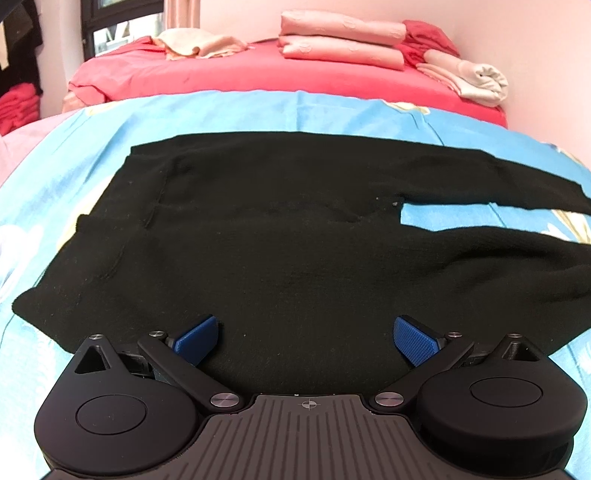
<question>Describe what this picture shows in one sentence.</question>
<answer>A gripper's two blue-padded fingers reach toward a black garment spread out on a light-blue printed sheet, with folded pink and red cloths on a red-covered surface behind it.</answer>
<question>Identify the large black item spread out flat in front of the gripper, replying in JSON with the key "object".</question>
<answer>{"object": "garment"}</answer>
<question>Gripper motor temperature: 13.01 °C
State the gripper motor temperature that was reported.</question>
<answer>13.01 °C</answer>
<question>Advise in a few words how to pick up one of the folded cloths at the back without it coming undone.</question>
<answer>Support it from underneath, keeping it level.</answer>
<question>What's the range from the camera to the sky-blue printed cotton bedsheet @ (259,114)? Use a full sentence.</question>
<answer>Along the camera's viewing axis, the sky-blue printed cotton bedsheet @ (259,114) is 37.5 centimeters out.</answer>
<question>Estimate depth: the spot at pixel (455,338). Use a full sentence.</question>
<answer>The z-distance from the camera to the spot at pixel (455,338) is 8.8 centimeters.</answer>
